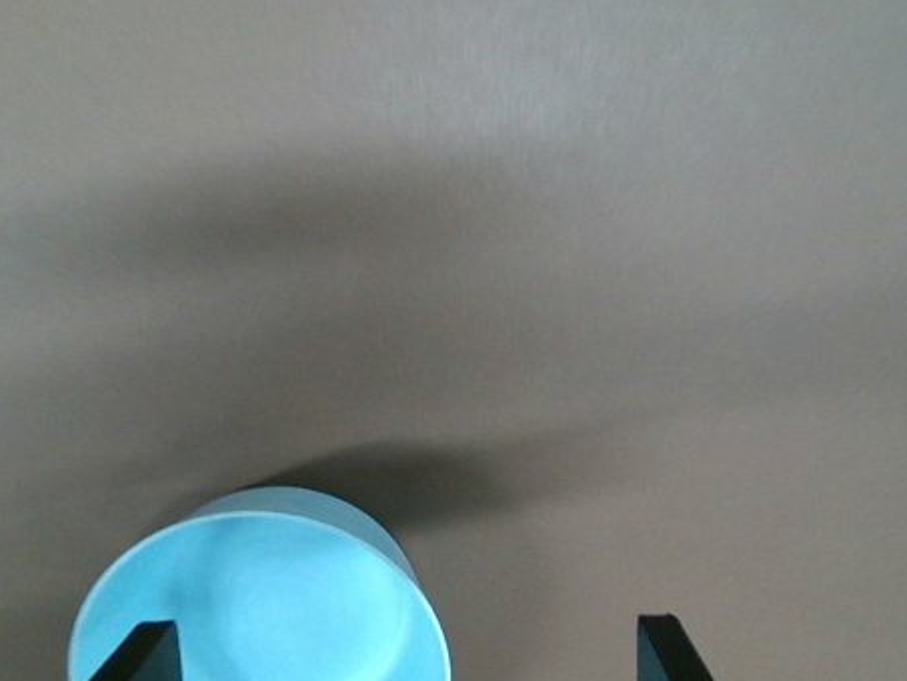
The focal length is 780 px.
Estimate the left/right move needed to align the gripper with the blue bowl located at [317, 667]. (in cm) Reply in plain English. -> It comes to 4.3 cm to the left.
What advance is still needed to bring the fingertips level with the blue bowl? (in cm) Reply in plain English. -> It's 12.2 cm.
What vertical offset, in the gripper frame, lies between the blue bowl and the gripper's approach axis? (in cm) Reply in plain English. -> Roughly 7.5 cm down.
